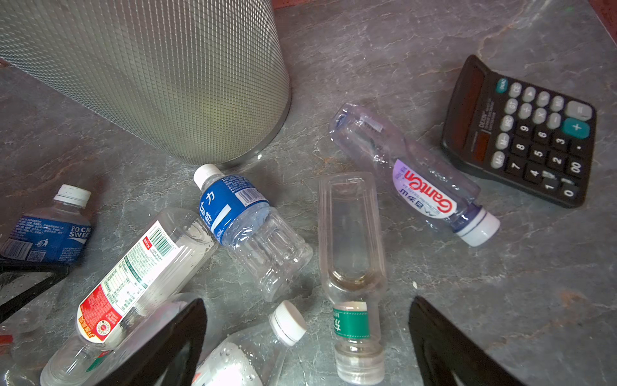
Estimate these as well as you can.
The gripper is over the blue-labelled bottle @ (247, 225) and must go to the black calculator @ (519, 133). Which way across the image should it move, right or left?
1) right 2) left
1
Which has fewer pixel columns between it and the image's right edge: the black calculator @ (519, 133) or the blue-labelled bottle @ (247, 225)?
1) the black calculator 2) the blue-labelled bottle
1
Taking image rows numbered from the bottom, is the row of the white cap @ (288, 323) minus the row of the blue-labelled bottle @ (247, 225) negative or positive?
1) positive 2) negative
2
